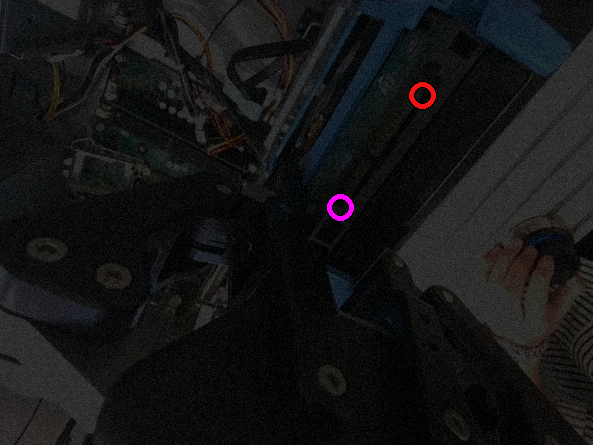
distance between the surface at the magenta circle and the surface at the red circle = 42mm
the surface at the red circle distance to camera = 106mm
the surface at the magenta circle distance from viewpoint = 122mm
